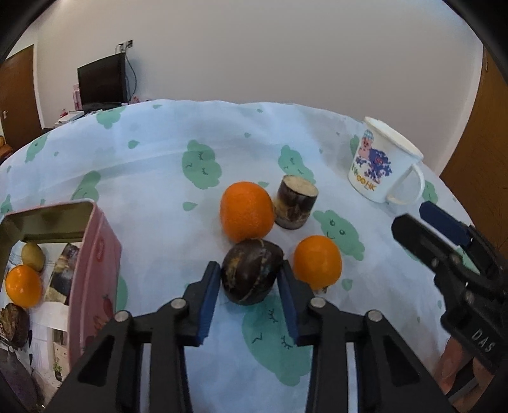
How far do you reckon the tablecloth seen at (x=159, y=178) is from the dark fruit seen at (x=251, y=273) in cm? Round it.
about 15 centimeters
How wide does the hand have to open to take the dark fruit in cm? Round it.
about 3 centimeters
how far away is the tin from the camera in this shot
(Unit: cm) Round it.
about 9 centimeters
